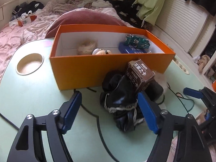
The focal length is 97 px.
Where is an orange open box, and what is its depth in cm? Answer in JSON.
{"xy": [109, 69], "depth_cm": 14.3}
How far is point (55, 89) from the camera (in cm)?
14.3
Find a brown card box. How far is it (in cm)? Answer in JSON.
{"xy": [139, 75], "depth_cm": 11.9}
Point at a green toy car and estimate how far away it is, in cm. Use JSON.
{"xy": [137, 41], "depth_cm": 24.2}
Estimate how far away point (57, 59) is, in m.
0.102
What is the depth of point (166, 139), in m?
0.041
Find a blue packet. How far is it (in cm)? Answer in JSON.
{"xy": [131, 50], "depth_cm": 24.0}
